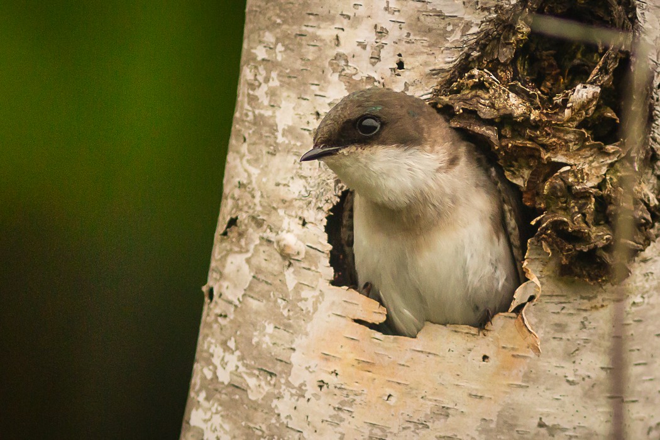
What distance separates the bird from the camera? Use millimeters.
around 223 mm
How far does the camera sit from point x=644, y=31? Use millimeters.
around 200 mm
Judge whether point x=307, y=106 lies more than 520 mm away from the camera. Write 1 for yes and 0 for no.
0
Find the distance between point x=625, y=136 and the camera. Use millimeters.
around 200 mm
